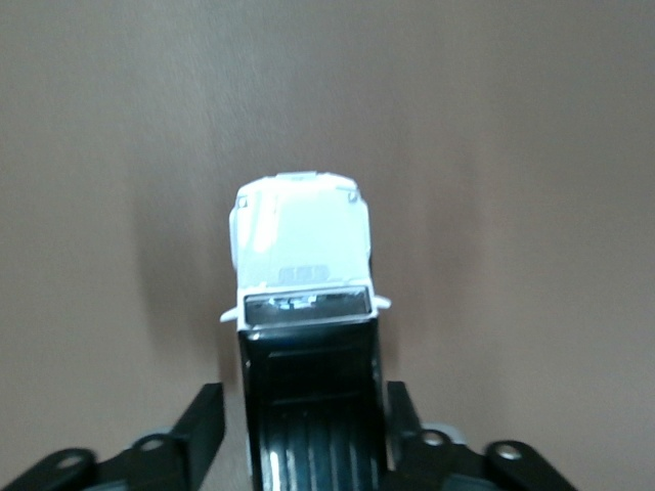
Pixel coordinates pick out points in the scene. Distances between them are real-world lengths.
The estimated distance from pixel (552, 82) to pixel (325, 393) is 16.7 centimetres.
The camera is separated from pixel (544, 205) by 17.9 centimetres.
Relative to the camera, pixel (325, 393) sits at a depth of 12.6 centimetres.
Weighing pixel (297, 204) against pixel (123, 307) for camera distance, the nearer is pixel (297, 204).
The segment joining pixel (6, 224) and pixel (297, 204) has a length of 12.1 centimetres.
From where the picture was taken, pixel (6, 224) is about 15.8 centimetres away.
